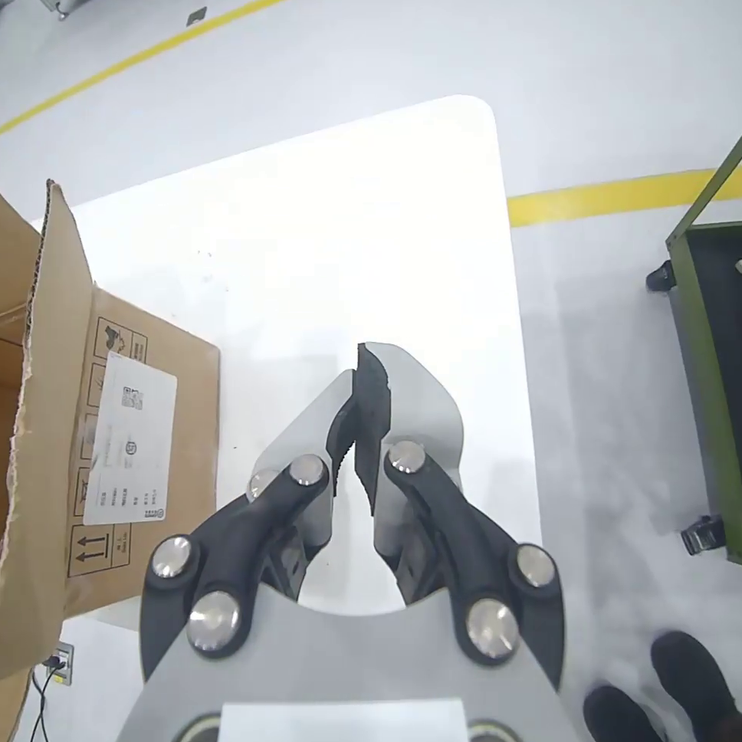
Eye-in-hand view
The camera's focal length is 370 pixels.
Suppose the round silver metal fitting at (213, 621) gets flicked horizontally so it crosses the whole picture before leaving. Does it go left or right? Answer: right
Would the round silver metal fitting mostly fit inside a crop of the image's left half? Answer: yes
